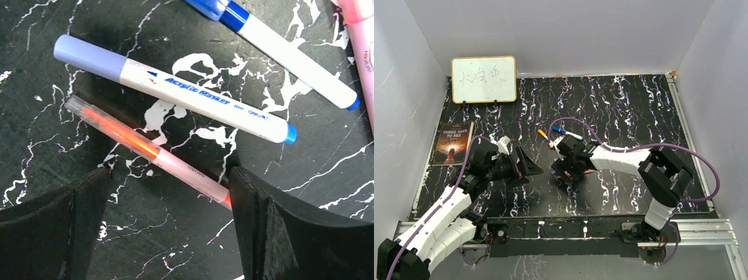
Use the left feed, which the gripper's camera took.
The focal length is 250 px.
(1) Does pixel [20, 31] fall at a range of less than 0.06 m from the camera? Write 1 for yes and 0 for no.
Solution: 0
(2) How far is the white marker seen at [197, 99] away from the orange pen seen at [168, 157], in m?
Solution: 0.036
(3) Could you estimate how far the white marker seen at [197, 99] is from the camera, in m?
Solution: 0.123
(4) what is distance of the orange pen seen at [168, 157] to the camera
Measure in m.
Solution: 0.138
